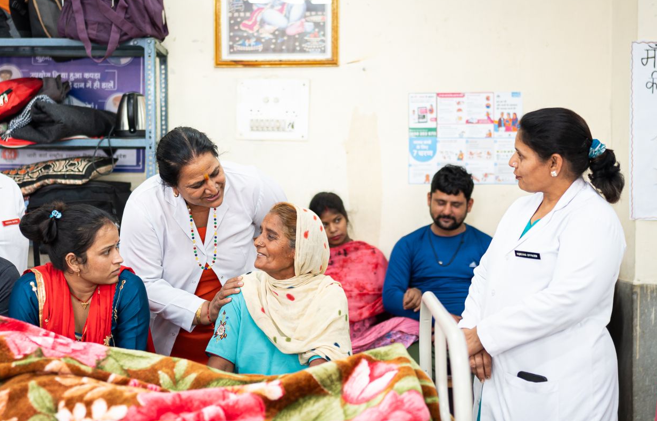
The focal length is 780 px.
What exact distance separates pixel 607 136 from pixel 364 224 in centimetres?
135

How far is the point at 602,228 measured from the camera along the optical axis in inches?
92.5

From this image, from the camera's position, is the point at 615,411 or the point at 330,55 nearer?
the point at 615,411

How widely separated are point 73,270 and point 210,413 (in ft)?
3.13

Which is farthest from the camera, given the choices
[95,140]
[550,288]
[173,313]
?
[95,140]

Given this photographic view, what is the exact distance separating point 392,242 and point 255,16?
4.63 ft

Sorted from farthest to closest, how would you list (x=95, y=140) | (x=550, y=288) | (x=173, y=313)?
(x=95, y=140), (x=173, y=313), (x=550, y=288)

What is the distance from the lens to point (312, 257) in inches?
97.3

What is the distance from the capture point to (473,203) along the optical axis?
419 cm

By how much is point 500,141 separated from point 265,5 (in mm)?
1436

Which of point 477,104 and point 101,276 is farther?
point 477,104

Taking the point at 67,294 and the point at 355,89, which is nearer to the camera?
the point at 67,294

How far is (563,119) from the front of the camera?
238cm

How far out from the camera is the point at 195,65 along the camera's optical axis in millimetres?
4130

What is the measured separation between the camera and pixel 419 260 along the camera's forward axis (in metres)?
4.00

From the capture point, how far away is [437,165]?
419 cm

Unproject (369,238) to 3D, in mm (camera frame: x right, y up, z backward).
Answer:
(216, -148, -4214)

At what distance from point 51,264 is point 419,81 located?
7.54ft

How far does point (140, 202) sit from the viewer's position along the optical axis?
118 inches

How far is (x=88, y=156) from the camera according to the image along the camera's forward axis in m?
3.85

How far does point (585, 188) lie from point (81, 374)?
1.57 meters

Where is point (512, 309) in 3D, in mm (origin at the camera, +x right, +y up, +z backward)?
(542, -291, -2337)

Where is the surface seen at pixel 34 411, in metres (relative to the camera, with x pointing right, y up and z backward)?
(-0.67, -0.46, -1.76)
